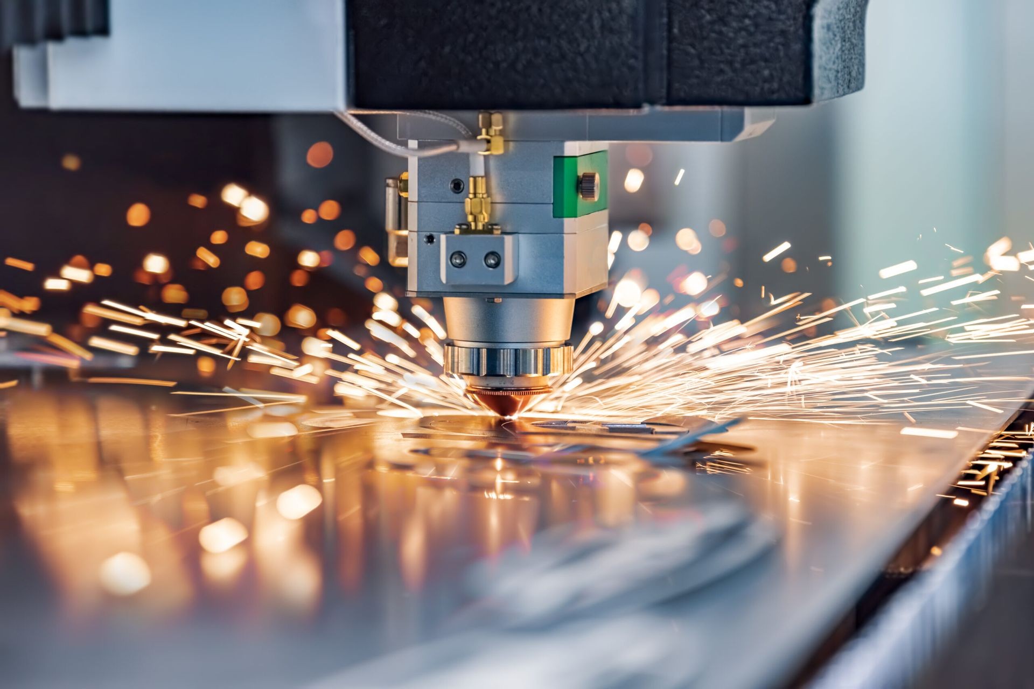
- How far is point (x=493, y=77) away from the cutting nozzle @ (x=507, y=398)? Tell me briefly.
- Straight line: 165 millimeters.
- Which has the lower depth value, point (x=171, y=577) or the knurled metal ring @ (x=508, y=360)? Tell me briefly.
- Point (x=171, y=577), I think.
- Is the cutting nozzle @ (x=507, y=398) less than 600 millimeters out from the lens? Yes or no?
- No.
- Point (x=553, y=591) vs the anodized metal block @ (x=479, y=259): is the first one nearer the camera? Yes or no?
- Yes.
- So how far is point (x=242, y=9) from the green indicator block @ (x=570, y=184)? Tell me briefly.
- 148 millimeters
- Could you work out the distance between the knurled metal ring @ (x=508, y=360) and the anodized metal block @ (x=479, y=259)? Tell me briefly.
- Somewhere around 47 millimeters.
- From the camera's point of view, is the green indicator block @ (x=570, y=184) more than 500 millimeters away? Yes or no?
- Yes.
